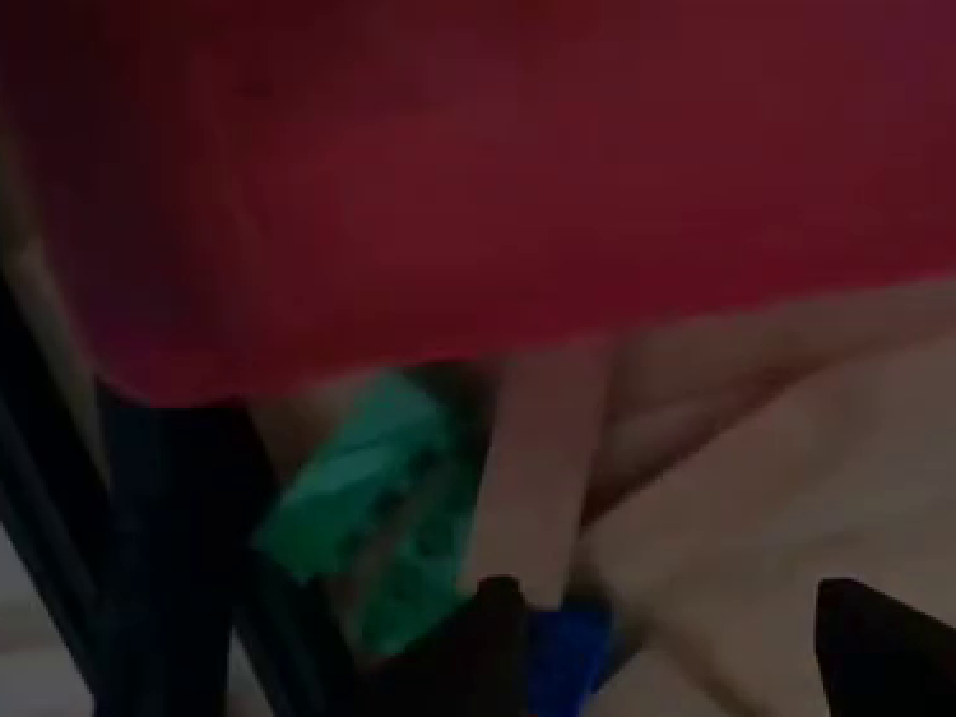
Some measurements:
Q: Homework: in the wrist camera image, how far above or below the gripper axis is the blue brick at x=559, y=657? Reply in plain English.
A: The vertical component of the blue brick at x=559, y=657's offset from the gripper axis, in the wrist image, is 7.5 cm down.
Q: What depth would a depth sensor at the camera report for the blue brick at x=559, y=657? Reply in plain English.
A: Relative to the camera, the blue brick at x=559, y=657 sits at a depth of 23.4 cm.
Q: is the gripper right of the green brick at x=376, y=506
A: yep
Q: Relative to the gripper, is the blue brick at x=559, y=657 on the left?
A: yep
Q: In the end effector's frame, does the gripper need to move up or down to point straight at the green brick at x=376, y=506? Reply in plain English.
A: In the gripper's frame, the vertical direction toward the green brick at x=376, y=506 is down.
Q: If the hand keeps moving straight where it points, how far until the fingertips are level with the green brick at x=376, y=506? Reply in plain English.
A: The green brick at x=376, y=506 lies ahead of the gripper tips, along the gripper axis, by 10.5 cm.
